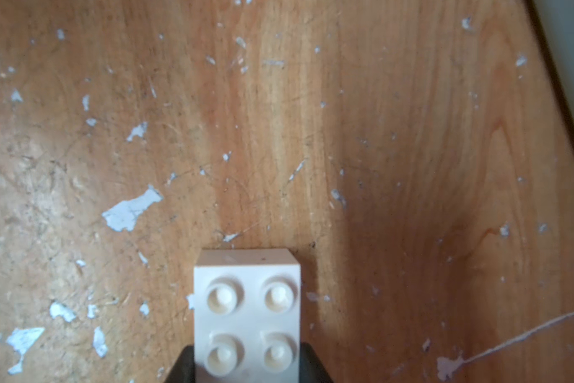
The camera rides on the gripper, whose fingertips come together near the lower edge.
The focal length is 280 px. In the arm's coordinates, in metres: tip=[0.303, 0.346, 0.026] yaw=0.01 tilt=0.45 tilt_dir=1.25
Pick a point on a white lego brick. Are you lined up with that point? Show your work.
White lego brick: pixel (248, 303)
Where the gripper would land: (250, 361)
Gap right in the image ≈ -0.002 m
Gap up in the image ≈ 0.022 m
Image right, in the arm's axes = (cos(yaw), sin(yaw)) = (cos(0.01), sin(0.01)) = (1.000, 0.010)
Image up, in the arm's axes = (-sin(yaw), cos(yaw)) = (-0.010, 1.000)
Move = gap right * image right + gap up * image up = -0.002 * (1.000, 0.010) + 0.022 * (-0.010, 1.000) = (-0.002, 0.022) m
New position = tip + move = (0.303, 0.346) + (-0.002, 0.022) = (0.301, 0.368) m
Length of the move = sqrt((-0.002)^2 + 0.022^2) = 0.022 m
Lined up (within 0.02 m)? 0.022 >= 0.02, so no
